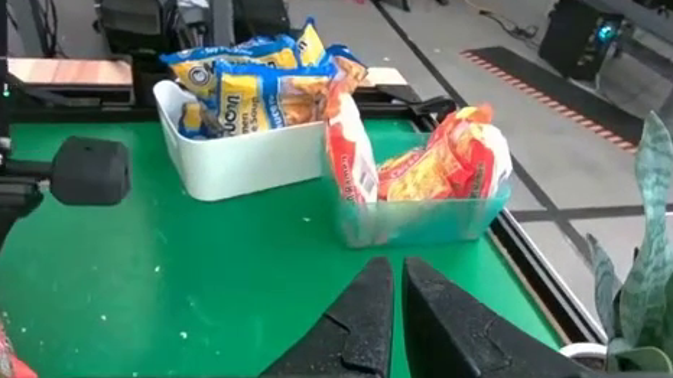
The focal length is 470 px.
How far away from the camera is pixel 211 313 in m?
0.400

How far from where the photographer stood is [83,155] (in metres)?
0.300

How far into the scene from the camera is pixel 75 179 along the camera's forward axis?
0.942 ft

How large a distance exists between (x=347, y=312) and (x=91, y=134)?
58.9 cm

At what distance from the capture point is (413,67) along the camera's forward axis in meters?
3.116

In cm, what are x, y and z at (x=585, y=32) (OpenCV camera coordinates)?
(171.2, -107.6, 316.3)

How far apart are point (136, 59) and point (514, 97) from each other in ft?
9.059

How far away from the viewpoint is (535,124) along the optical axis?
2.662m

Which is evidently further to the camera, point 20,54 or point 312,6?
point 312,6

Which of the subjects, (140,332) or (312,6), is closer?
(140,332)

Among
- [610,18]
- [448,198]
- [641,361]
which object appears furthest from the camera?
[610,18]

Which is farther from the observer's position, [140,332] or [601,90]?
[601,90]

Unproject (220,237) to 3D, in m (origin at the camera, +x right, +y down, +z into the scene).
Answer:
(-0.114, 0.048, 0.471)

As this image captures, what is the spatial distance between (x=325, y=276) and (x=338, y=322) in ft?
1.248

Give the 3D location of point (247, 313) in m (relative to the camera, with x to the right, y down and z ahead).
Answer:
(-0.075, 0.107, 0.404)

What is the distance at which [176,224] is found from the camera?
1.569 ft

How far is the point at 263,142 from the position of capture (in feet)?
1.606

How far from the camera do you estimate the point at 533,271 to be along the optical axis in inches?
18.69

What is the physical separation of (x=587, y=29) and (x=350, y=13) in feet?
5.769

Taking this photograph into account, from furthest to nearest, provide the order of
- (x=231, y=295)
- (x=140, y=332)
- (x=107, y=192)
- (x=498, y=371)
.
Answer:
(x=231, y=295)
(x=140, y=332)
(x=107, y=192)
(x=498, y=371)

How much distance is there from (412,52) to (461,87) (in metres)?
0.531

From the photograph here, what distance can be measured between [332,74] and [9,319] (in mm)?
350

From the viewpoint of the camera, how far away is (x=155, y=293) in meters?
0.408
